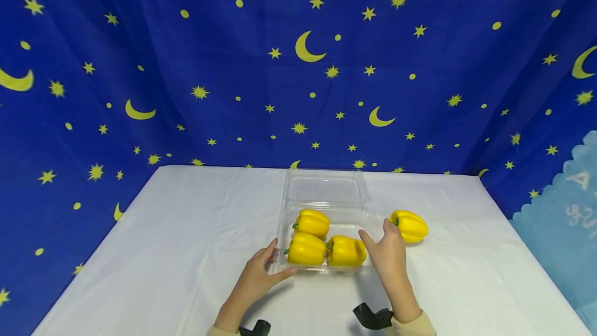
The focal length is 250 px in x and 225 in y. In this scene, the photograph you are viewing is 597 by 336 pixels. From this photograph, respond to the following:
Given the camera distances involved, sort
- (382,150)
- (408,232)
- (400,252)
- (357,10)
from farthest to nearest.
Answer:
1. (382,150)
2. (408,232)
3. (357,10)
4. (400,252)

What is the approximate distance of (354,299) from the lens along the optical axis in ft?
1.690

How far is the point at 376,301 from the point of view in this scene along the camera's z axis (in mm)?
510

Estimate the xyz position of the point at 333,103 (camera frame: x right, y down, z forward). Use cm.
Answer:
(9.1, -18.8, 65.0)

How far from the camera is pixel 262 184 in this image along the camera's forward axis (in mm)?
759

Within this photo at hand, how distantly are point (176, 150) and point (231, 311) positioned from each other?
0.542 meters

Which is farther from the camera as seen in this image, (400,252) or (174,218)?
(174,218)

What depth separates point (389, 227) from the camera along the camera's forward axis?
479mm

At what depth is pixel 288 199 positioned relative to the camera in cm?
71.1

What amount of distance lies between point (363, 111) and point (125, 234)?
2.232 ft

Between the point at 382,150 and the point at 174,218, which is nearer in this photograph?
the point at 174,218

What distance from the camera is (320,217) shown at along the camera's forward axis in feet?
1.932

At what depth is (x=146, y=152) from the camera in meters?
0.748

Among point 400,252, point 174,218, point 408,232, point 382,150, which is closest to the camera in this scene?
point 400,252

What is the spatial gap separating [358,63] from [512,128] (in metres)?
0.488

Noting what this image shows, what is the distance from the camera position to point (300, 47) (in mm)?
540

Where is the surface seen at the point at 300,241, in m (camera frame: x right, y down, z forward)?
(0.004, 0.170, 0.538)

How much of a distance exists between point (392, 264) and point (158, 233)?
53.6 cm

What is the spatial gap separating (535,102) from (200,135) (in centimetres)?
88.7

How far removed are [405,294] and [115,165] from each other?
26.66 inches

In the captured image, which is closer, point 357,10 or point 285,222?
point 357,10

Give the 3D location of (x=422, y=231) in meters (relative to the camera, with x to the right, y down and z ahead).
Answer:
(0.286, 0.163, 0.586)

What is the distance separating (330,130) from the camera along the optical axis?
706 millimetres
